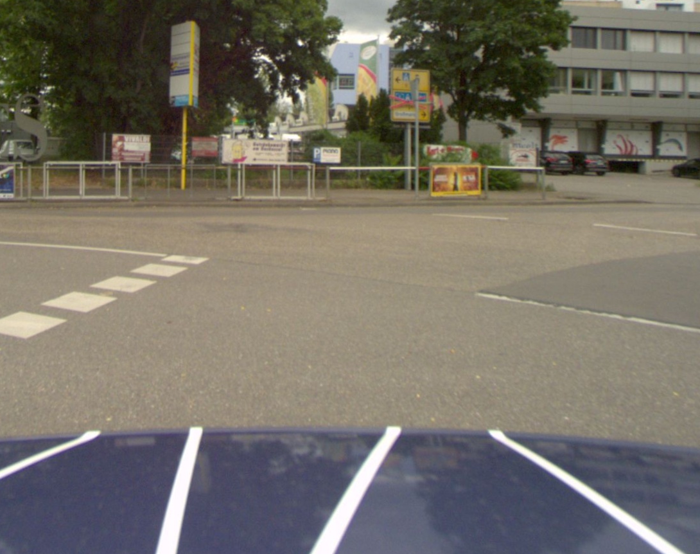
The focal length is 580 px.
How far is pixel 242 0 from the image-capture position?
52.0ft

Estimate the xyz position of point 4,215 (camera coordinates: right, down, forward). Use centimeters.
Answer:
(-784, -116, 1204)

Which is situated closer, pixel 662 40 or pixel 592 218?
pixel 592 218

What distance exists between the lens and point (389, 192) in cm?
2063

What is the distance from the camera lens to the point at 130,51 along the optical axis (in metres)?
18.1

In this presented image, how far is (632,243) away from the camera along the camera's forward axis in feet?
38.6

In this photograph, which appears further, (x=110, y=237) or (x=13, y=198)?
(x=13, y=198)

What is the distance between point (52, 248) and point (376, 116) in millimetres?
15848

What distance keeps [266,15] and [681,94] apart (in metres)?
44.7

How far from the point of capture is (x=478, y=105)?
2453 centimetres

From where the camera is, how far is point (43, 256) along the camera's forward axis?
747 cm

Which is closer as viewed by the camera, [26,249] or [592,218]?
[26,249]

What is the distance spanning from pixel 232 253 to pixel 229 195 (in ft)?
30.1

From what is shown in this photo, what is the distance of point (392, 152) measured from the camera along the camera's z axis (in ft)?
70.5

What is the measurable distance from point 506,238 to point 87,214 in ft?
28.4

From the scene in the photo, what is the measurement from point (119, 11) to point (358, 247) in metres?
15.7

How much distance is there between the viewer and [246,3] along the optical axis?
15758 millimetres

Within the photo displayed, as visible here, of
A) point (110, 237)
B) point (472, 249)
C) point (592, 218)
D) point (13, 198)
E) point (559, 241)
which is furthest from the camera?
point (592, 218)

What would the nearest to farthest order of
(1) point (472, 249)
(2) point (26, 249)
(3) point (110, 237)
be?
(2) point (26, 249)
(3) point (110, 237)
(1) point (472, 249)

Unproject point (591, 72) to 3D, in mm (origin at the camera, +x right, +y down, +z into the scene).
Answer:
(18291, -16197, 49717)

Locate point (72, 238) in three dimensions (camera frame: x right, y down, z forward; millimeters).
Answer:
(-4444, -487, 8789)

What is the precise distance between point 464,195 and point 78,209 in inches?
418

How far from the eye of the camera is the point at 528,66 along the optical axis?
22020 millimetres
